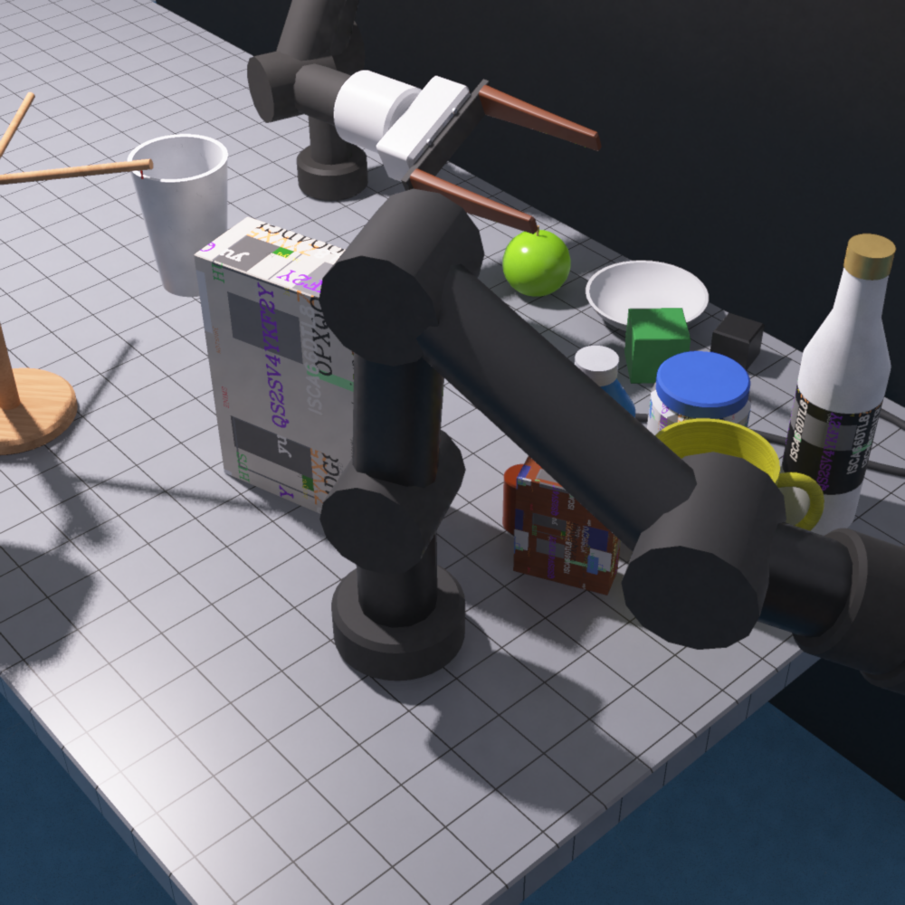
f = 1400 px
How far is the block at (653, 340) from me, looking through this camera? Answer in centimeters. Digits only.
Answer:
115.9
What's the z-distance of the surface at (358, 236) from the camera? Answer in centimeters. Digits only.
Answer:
75.8
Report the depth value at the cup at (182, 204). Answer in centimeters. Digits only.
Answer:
99.6
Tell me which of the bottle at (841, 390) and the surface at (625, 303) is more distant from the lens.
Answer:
surface at (625, 303)
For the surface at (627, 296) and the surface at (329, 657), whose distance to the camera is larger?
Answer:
surface at (627, 296)
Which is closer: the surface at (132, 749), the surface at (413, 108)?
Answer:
surface at (132, 749)
